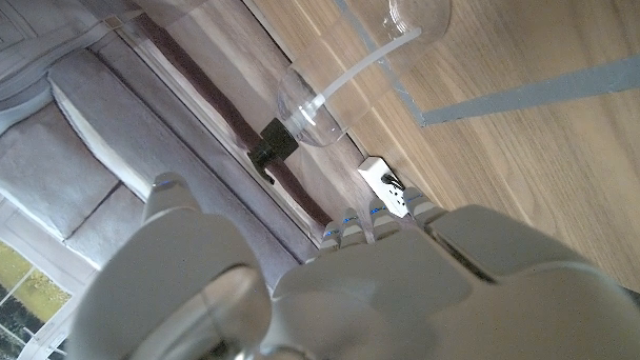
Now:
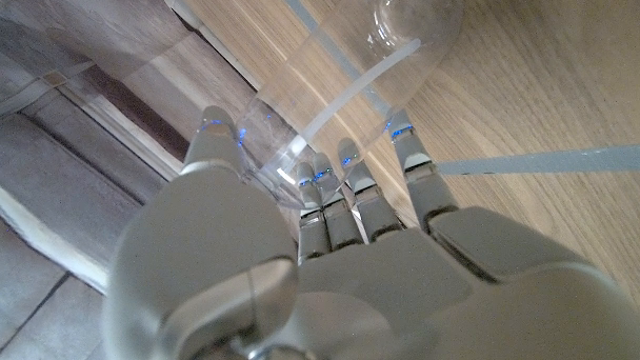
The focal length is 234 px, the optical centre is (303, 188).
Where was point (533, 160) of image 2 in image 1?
[487, 101]
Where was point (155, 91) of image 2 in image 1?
[192, 39]
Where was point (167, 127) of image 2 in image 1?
[200, 73]
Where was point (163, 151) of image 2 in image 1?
[196, 92]
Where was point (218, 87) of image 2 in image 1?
[245, 41]
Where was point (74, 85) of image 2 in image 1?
[128, 29]
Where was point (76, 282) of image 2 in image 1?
[125, 190]
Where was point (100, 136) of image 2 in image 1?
[147, 74]
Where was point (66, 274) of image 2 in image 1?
[119, 182]
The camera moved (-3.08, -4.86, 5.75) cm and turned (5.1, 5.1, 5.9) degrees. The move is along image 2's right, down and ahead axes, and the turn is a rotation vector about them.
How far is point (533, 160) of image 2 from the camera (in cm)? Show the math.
Same point in image 1: (487, 101)
Lens distortion: small, but non-square pixels can throw off triangulation
Depth by eye ≈ 17.2 cm
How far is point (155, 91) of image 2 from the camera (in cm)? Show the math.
Same point in image 1: (192, 39)
Lens distortion: small, but non-square pixels can throw off triangulation
Depth by eye ≈ 39.8 cm
